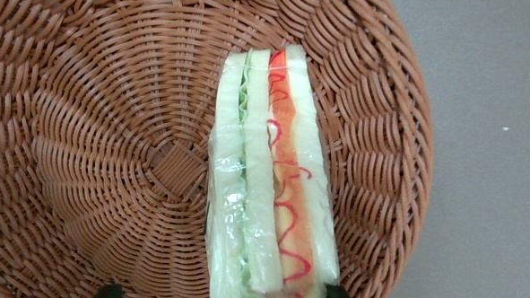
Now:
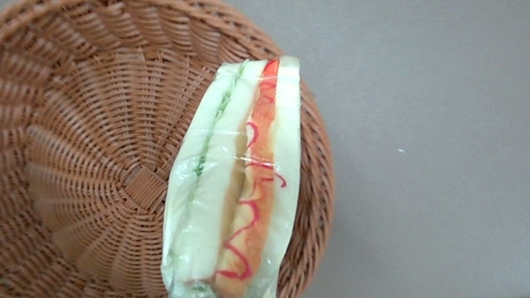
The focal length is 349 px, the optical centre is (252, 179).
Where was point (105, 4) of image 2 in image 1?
out of view
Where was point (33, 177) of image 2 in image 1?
[42, 154]
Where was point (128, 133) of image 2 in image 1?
[158, 100]
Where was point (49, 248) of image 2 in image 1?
[61, 240]
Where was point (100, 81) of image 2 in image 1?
[124, 33]
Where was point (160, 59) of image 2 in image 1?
[202, 5]
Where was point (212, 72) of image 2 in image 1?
[268, 22]
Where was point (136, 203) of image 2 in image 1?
[166, 188]
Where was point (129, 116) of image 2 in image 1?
[160, 78]
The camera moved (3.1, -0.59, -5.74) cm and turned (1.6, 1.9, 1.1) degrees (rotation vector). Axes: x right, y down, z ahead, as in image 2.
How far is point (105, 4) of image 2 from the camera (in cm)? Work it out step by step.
In image 1: out of view, so can't triangulate
Depth ≈ 22.9 cm
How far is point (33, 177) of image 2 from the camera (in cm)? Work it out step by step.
In image 1: (42, 154)
Lens distortion: small
Corrected for the turn = (42, 154) rotated by (-1.6, -1.9, -1.1) degrees = (26, 168)
Disparity in y = 168 - 177 = -9 px, too small to triangulate
Depth ≈ 29.5 cm
